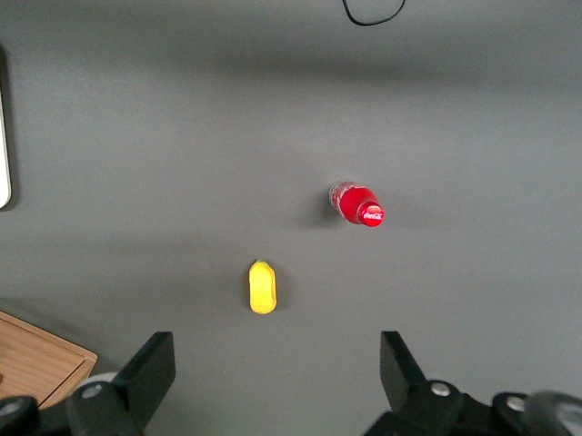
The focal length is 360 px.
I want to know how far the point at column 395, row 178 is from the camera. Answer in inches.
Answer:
The depth is 24 inches.
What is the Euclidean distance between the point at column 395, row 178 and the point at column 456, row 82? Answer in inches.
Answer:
Just about 7 inches.
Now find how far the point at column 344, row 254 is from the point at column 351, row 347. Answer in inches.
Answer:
roughly 7 inches
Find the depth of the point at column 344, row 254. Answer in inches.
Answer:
Its depth is about 24 inches.
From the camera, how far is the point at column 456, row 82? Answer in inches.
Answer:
Depth: 23 inches.
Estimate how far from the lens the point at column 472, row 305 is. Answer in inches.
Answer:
Looks like 26 inches.
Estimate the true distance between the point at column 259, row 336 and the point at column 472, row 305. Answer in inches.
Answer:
Roughly 15 inches in a straight line.
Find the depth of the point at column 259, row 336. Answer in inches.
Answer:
Close to 25 inches.
